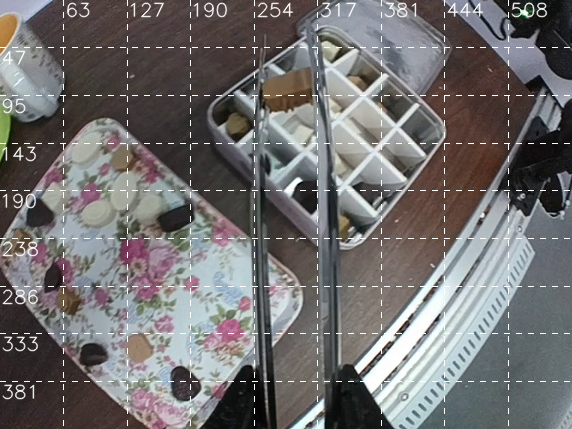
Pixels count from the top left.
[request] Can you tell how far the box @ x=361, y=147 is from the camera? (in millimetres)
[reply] 274 millimetres
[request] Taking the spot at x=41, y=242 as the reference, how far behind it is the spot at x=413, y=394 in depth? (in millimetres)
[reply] 39 millimetres
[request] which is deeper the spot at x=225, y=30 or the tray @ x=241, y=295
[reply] The spot at x=225, y=30
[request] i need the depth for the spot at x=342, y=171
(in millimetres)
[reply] 292 millimetres
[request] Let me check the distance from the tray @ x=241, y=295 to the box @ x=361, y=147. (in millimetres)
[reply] 180 millimetres
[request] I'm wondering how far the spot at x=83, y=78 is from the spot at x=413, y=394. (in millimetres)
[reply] 556 millimetres
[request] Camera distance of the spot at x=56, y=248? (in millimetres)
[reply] 253 millimetres
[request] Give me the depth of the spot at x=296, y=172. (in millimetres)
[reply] 274 millimetres
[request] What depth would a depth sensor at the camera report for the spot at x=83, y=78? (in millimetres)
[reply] 289 millimetres
